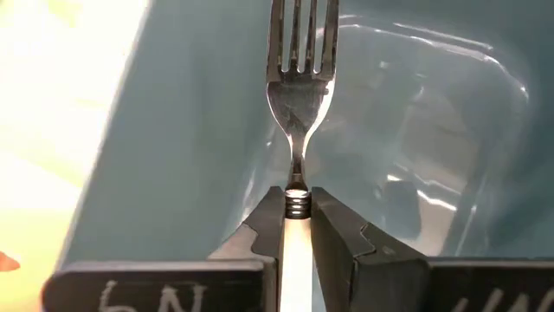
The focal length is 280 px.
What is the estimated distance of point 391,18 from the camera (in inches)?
6.90

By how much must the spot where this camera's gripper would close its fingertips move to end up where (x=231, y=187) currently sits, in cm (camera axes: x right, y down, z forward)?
(-3.9, 0.3, 6.9)

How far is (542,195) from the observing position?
0.464 feet

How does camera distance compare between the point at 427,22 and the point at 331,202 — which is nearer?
the point at 331,202

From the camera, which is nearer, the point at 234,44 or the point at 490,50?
the point at 234,44

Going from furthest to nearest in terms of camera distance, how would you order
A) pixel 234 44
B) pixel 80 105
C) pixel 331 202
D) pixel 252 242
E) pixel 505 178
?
pixel 80 105
pixel 505 178
pixel 234 44
pixel 331 202
pixel 252 242

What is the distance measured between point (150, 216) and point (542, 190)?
19.1cm

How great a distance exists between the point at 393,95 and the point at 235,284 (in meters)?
0.175

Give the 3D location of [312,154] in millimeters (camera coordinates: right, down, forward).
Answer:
(24, 1, 185)

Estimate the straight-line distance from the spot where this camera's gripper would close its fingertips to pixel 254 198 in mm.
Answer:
89

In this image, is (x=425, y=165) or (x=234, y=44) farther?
(x=425, y=165)

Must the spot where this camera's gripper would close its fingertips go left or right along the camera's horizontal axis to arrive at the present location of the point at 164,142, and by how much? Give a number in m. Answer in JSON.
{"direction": "left", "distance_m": 0.056}

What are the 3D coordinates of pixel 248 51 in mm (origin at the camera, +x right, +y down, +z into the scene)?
(-14, -52, 143)

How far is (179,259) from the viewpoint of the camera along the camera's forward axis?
15.2cm

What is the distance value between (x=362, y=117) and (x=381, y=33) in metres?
0.056

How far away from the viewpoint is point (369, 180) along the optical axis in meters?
0.180

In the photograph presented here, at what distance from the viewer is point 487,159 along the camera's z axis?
16.6cm

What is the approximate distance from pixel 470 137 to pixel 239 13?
0.150 metres

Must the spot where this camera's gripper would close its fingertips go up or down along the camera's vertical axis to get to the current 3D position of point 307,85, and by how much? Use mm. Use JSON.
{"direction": "up", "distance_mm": 43}

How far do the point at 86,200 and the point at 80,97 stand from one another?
19.3cm

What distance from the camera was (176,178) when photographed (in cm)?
12.7

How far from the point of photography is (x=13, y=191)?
249 millimetres

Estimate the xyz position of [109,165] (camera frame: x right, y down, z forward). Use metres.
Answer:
(-0.057, 0.004, 0.095)

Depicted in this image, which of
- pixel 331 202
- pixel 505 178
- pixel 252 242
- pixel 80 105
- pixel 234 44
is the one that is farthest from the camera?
pixel 80 105

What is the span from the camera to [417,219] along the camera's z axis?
0.567 ft

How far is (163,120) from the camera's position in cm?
10.9

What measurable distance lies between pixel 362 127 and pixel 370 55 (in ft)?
0.157
